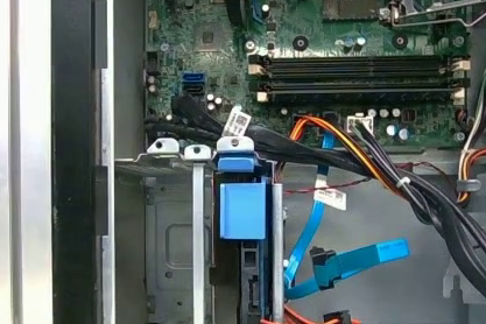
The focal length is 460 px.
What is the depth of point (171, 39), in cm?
36.0
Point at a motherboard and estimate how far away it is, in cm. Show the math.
Pixel: (270, 21)
Endpoints: (147, 33), (467, 33)
Apparent size = 467 - 147 = 320 px
Physical size ≈ 24.4 cm
Distance = focal length × physical size / apparent size = 460 × 24.4 / 320 = 35.1 cm
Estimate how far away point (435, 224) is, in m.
0.286
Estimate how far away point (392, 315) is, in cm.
36.7
